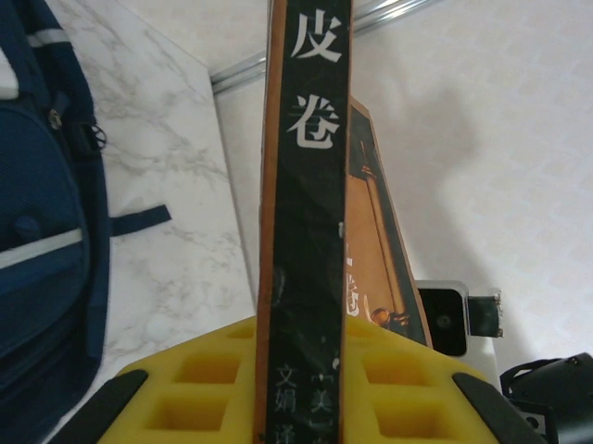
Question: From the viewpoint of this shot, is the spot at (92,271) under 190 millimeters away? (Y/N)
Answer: N.

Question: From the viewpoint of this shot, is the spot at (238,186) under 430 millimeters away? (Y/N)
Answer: N.

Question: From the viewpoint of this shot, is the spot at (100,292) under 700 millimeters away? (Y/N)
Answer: Y.

